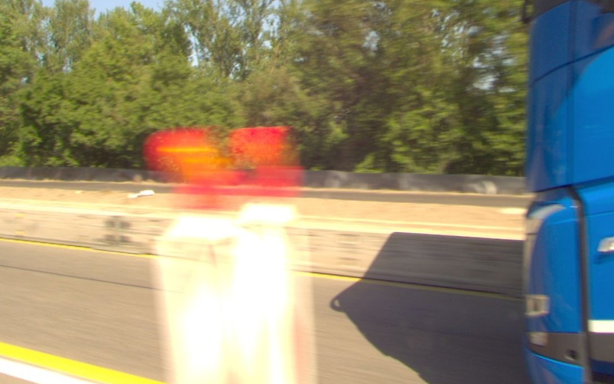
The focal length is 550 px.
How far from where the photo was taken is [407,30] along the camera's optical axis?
16.7 m

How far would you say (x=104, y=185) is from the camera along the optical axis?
18757 millimetres

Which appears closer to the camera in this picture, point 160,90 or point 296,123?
point 160,90

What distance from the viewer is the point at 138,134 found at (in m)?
20.9

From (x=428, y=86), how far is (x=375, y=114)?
316 cm

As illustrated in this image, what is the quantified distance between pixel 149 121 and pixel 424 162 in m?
9.95

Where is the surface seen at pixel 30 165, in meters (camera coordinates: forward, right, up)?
(25.86, -12.95, 1.21)

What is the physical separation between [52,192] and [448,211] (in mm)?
12129

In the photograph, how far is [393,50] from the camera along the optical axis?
16.7 m

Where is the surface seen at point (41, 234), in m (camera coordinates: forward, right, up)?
(9.00, -4.30, -0.66)

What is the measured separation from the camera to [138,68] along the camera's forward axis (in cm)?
2970

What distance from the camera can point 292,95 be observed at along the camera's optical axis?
25534 mm

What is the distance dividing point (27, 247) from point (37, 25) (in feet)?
204

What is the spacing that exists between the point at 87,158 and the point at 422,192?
1706cm

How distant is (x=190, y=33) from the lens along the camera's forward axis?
66.5 m

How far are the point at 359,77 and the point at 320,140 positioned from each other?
18.4ft

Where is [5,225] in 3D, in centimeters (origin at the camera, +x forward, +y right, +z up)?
(947, -513, -54)

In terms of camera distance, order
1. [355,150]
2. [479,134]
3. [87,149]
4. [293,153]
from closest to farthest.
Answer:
[479,134], [355,150], [293,153], [87,149]

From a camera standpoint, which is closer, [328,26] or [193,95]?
[328,26]

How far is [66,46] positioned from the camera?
6572cm

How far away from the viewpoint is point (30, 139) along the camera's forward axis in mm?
24390

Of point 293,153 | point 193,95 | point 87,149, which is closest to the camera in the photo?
point 193,95

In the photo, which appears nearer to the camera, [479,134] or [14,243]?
[14,243]
